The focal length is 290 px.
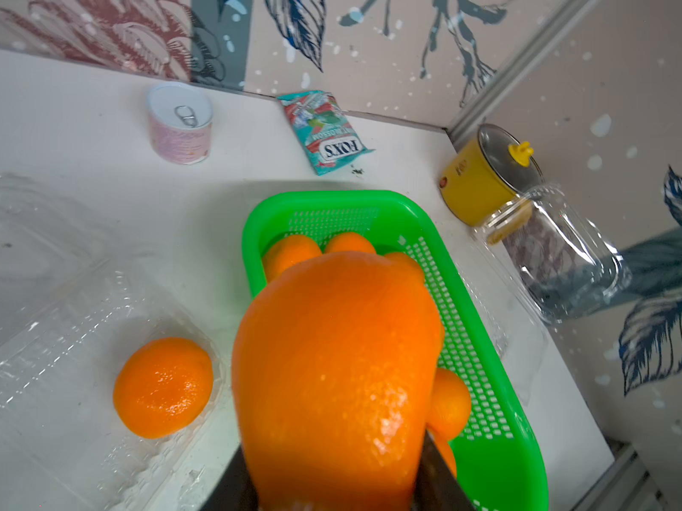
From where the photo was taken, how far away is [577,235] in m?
0.585

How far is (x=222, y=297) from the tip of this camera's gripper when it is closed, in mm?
274

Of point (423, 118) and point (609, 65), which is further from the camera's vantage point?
point (423, 118)

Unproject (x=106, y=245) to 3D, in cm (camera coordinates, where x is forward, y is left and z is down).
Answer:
(30.3, 25.3, -1.0)

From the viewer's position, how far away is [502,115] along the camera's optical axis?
703 millimetres

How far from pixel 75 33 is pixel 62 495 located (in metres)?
0.508

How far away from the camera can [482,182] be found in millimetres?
537

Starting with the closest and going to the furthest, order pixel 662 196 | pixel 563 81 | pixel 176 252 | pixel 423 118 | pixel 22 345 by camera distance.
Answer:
pixel 22 345 → pixel 176 252 → pixel 662 196 → pixel 563 81 → pixel 423 118

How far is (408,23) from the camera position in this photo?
1.714ft

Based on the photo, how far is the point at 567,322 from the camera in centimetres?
62.0

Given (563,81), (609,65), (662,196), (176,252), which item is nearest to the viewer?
(176,252)

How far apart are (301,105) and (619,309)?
2.228ft

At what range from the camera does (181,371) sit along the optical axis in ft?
0.788

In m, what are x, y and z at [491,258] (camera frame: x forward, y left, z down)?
(0.608, -0.312, 0.005)

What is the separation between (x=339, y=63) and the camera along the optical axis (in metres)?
0.547

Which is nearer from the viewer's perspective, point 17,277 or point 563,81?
point 17,277

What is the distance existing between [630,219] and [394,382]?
2.197 feet

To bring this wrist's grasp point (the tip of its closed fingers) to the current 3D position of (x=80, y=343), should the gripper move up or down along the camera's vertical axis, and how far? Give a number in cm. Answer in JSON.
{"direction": "down", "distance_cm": 2.8}

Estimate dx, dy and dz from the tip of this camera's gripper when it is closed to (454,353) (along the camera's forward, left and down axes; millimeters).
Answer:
(287, -150, 72)

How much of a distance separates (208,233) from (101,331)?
143mm

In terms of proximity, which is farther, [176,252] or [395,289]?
[176,252]

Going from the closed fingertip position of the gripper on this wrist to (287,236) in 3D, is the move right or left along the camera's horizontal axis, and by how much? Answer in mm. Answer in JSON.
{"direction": "left", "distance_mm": 63}

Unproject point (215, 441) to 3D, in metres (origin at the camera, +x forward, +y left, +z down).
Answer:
(0.278, 0.121, 0.168)

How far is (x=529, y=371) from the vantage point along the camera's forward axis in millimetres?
514

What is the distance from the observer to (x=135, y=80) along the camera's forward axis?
0.405 meters

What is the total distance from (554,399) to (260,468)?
0.620 m

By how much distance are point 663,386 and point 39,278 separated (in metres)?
0.888
